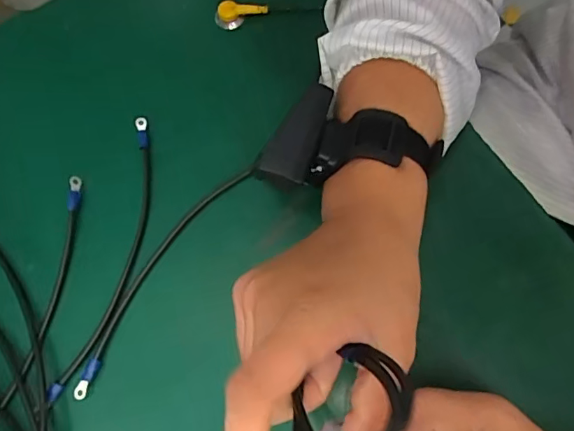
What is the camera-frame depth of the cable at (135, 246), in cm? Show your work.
Edge pixels: (147, 119), (86, 396)
Actual size across the view: about 20.4 cm
Size in the image = sqrt((147 - 86)^2 + (396 - 119)^2) = 284 px
Focal length: about 500 px
Distance from the camera = focal length * actual size / size in the image = 500 * 20.4 / 284 = 35.9 cm
